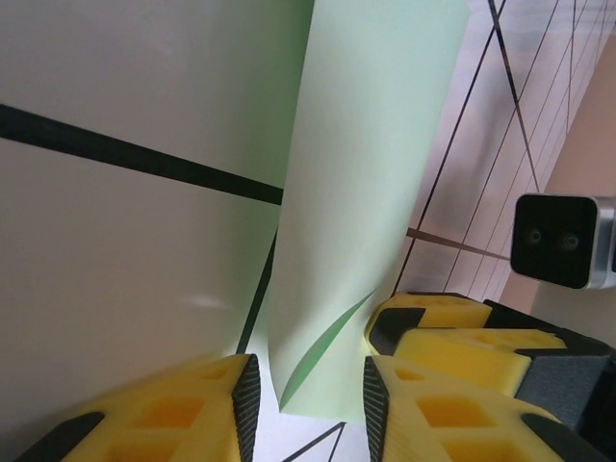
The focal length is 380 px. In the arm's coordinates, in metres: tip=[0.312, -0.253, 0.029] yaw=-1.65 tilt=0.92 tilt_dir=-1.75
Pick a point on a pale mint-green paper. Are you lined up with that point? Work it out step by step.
Pale mint-green paper: pixel (349, 173)
Where the gripper would land if it went straight down: (267, 344)
Offset right in the picture ≈ 0.033 m
Offset up in the picture ≈ 0.039 m
Picture right, in the arm's axes = (cos(yaw), sin(yaw)) = (cos(-1.65), sin(-1.65)) = (-0.079, -0.997)
Picture up, in the arm's axes = (-sin(yaw), cos(yaw)) = (0.997, -0.079)
Move = offset right · picture right + offset up · picture up = 0.033 · (-0.079, -0.997) + 0.039 · (0.997, -0.079) = (0.036, -0.036) m
Goal = tip + move = (0.312, -0.253) + (0.036, -0.036) = (0.348, -0.289) m
Length of the move = √(0.036² + (-0.036)²) = 0.051 m
Lined up (within 0.02 m)? 0.051 ≥ 0.02, so no
